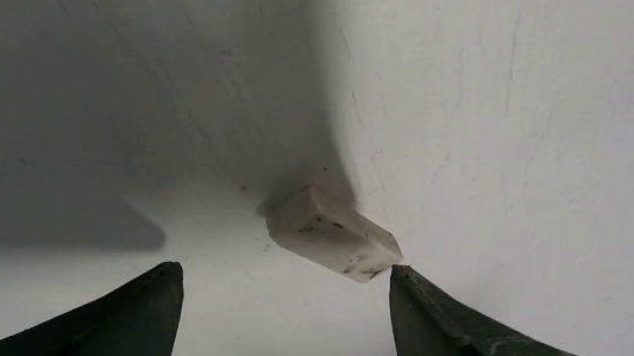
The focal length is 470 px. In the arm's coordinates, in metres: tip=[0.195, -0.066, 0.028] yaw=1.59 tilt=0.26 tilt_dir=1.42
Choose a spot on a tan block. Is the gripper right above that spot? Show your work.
Tan block: at (333, 232)
Spot straight below the gripper: (277, 252)
Offset right in the image ≈ 0.019 m
Offset up in the image ≈ 0.006 m
Image right, in the arm's axes = (cos(yaw), sin(yaw)) = (cos(1.59), sin(1.59)) = (-0.019, 1.000)
Image up, in the arm's axes = (-sin(yaw), cos(yaw)) = (-1.000, -0.019)
Move = offset right · image right + offset up · image up = 0.019 · (-0.019, 1.000) + 0.006 · (-1.000, -0.019) = (-0.006, 0.019) m
Goal = tip + move = (0.195, -0.066) + (-0.006, 0.019) = (0.189, -0.047) m
Distance to move = √((-0.006)² + 0.019²) = 0.01992 m
Lined up (within 0.02 m)? 0.01992 < 0.02, so yes
